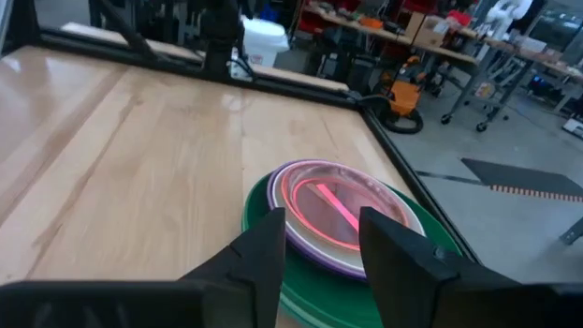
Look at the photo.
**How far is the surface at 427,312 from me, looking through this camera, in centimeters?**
Depth: 6.2 centimeters.

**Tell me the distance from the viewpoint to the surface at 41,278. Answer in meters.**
Depth: 0.251 meters.

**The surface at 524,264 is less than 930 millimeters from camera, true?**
no

